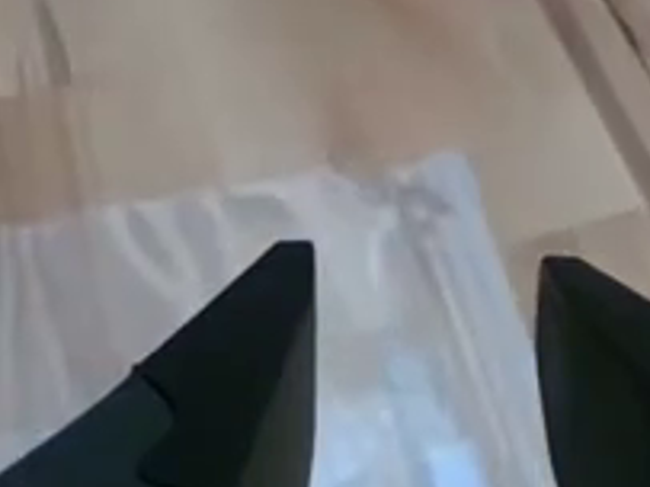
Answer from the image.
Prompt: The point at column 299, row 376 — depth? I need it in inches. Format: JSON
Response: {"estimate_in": 3.4}

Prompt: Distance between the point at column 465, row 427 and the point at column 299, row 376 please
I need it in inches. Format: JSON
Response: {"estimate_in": 4.4}

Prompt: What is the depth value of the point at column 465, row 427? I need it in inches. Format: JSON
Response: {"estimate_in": 7.6}

